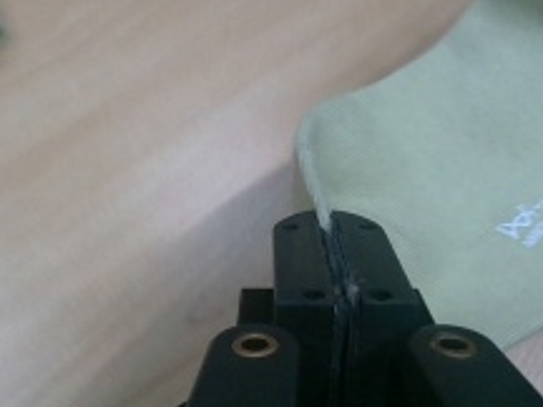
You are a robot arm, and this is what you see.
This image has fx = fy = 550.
### What depth would a depth sensor at the camera report for the spot at x=262, y=79? I need it in centimetres.
Roughly 21.9 centimetres.

### How far apart, point to point, are the spot at x=446, y=182 and the spot at x=28, y=184? I need it in centimetres.
Roughly 12.9 centimetres.

### Is the spot at x=446, y=182 in excess of 30 centimetres from the lens? Answer yes or no.
No.

### What's the length of the vector from the spot at x=471, y=265 to the spot at x=478, y=390? I need it in centimetres.
Roughly 6.1 centimetres.

### camera to the spot at x=478, y=390 distance pls
I need it in centimetres.
Roughly 6.3 centimetres.

### How much distance lies between the spot at x=51, y=340 and the spot at x=91, y=390, point to point? I need it in centimetres.
Roughly 1.9 centimetres.

### Tell me which of the spot at x=28, y=184 and the spot at x=91, y=390 is more distant from the lens.
The spot at x=28, y=184.

